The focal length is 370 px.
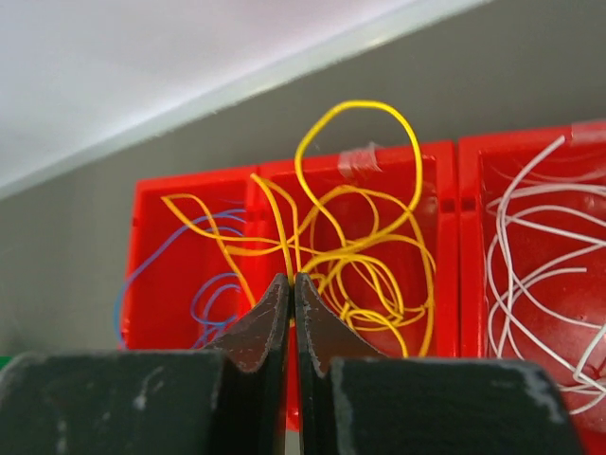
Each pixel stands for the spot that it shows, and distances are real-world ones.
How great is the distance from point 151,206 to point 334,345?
26.0 cm

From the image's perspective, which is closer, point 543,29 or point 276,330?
point 276,330

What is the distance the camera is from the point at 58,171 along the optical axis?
506 mm

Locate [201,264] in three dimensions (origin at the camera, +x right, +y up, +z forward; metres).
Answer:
(-0.095, -0.032, 0.347)

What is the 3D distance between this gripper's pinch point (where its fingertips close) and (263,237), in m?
0.089

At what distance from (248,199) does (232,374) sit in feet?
0.703

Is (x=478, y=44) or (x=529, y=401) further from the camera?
(x=478, y=44)

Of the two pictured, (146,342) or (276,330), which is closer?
(276,330)

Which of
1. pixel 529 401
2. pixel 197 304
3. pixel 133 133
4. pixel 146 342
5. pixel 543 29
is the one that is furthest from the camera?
pixel 133 133

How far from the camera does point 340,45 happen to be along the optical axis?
327mm

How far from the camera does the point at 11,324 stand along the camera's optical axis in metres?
0.496

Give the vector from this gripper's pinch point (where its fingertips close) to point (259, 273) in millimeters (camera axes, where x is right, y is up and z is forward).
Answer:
(-23, -7, 82)

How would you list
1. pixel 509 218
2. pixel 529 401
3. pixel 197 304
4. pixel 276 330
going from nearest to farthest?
pixel 529 401
pixel 276 330
pixel 509 218
pixel 197 304

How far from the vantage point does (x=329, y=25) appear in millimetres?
326

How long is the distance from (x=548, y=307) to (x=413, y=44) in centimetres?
21.5

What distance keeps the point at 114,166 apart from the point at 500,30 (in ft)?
1.375

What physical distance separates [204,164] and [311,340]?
324 millimetres

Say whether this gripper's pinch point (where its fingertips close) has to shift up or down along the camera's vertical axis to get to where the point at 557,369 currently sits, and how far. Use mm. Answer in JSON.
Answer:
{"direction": "down", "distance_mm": 61}

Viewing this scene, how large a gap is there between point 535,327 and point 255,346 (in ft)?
0.698

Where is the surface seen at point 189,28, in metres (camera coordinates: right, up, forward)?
(-0.099, 0.177, 0.322)

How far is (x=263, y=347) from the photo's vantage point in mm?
78

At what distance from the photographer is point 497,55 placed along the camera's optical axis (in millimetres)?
261

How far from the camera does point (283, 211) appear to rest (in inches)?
9.81

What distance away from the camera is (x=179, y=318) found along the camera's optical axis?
0.323m

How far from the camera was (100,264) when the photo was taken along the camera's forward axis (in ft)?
1.406

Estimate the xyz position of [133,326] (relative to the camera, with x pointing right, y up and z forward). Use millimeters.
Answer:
(-131, -74, 284)

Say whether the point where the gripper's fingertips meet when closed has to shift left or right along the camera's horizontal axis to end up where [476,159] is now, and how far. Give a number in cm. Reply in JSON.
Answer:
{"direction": "right", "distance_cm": 8.9}
